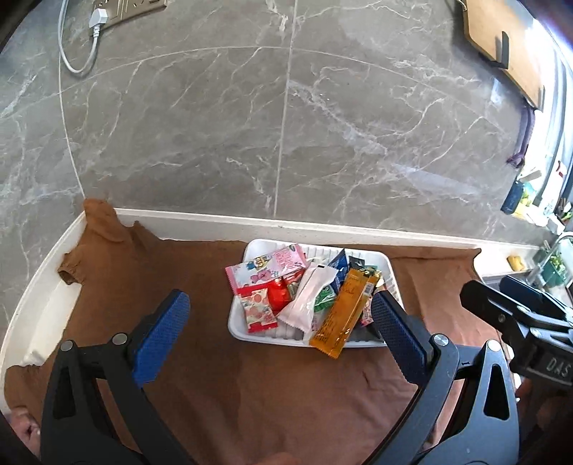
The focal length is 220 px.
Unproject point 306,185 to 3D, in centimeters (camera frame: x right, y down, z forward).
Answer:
(4.0, -7.2, 35.9)

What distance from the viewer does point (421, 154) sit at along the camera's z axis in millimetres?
310

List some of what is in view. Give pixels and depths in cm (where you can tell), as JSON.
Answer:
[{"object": "grey marble wall", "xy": [287, 125], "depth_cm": 29.5}, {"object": "long orange packet", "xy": [341, 314], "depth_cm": 26.5}, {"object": "wooden board", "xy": [496, 36]}, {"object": "white counter ledge", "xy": [250, 223], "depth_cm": 39.8}, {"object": "white-pink packet", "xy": [308, 300], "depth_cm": 26.5}, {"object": "pink cartoon packet", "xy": [266, 268], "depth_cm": 32.2}]

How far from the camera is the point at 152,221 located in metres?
0.389

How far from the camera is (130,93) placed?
0.241 metres

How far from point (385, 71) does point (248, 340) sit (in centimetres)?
41.6

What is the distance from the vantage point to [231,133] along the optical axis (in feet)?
0.989

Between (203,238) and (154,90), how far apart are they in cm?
28.5

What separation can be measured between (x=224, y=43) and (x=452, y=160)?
0.428 m

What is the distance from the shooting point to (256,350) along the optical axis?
27.1 cm

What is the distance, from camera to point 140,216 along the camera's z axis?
1.254 ft

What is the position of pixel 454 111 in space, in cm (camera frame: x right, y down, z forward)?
(29.5, -20.1, 24.9)

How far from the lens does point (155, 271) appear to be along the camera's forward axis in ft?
1.121

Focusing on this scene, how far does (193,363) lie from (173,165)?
12.18 inches

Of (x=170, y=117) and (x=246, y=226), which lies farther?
(x=246, y=226)

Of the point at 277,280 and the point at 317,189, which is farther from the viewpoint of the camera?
the point at 317,189

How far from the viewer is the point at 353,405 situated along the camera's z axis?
8.40 inches

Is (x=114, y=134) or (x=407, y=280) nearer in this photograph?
(x=114, y=134)
